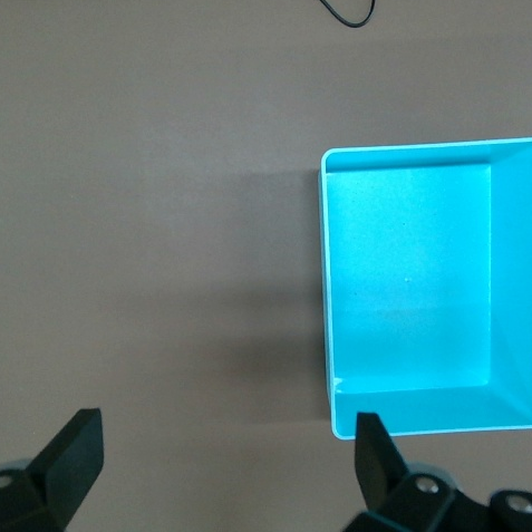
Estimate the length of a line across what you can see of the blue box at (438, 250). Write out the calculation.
True size ≈ 32.2 cm
Opposite edges: (434, 144), (446, 432)
Size in the image = √((446 − 434)² + (432 − 144)²) = 288 px
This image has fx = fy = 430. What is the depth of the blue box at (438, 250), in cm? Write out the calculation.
Depth = focal length × true size ÷ size in the image = 430 × 32.2 ÷ 288 = 48.1 cm
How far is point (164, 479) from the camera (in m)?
0.599
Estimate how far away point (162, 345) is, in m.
0.577
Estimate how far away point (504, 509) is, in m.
0.095
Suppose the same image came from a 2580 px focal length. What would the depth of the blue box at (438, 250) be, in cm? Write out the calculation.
Depth = focal length × true size ÷ size in the image = 2580 × 32.2 ÷ 288 = 288.5 cm
